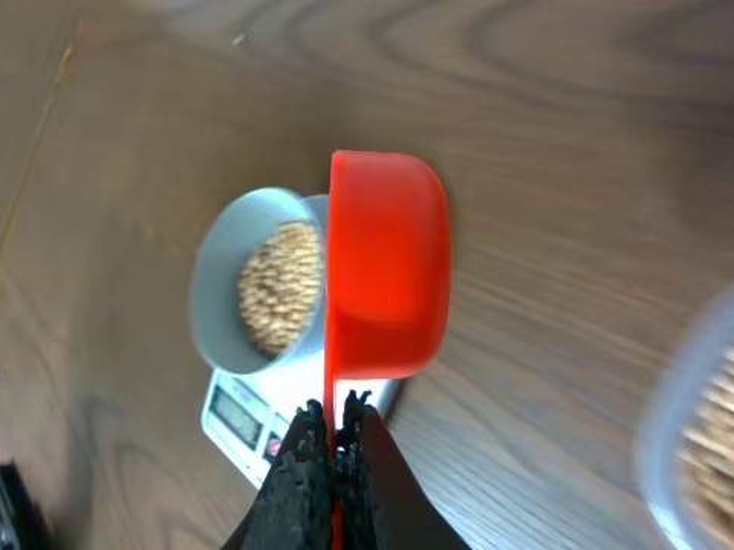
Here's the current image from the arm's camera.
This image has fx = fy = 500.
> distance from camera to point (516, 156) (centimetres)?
Roughly 31.1 centimetres from the viewpoint.
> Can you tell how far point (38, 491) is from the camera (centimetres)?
It's 59.0 centimetres away.
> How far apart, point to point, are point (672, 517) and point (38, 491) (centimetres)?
About 69.0 centimetres.
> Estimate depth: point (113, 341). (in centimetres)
Somewhere near 54.8 centimetres.
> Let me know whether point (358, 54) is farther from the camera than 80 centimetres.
no
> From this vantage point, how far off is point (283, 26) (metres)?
I'd estimate 0.474 metres.
